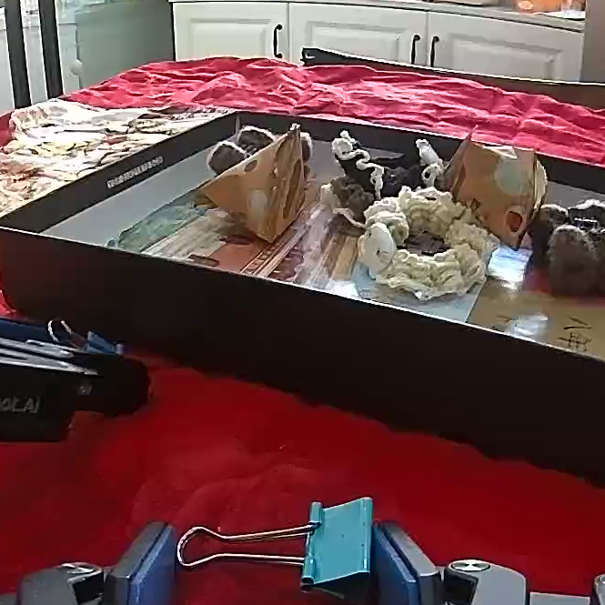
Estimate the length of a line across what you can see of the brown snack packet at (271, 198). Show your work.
Real size ≈ 3.7 cm
Opposite edges: (248, 160), (288, 225)
Size in pixels = √((288 - 248)² + (225 - 160)²) = 76 px
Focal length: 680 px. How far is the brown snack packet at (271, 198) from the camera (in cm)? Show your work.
Distance = focal length · real size / size in pixels = 680 · 3.7 / 76 = 33.1 cm
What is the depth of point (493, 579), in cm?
9.3
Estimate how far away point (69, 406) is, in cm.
16.0
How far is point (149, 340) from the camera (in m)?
0.253
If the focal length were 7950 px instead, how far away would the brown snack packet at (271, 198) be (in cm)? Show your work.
Distance = focal length · real size / size in pixels = 7950 · 3.7 / 76 = 387.0 cm
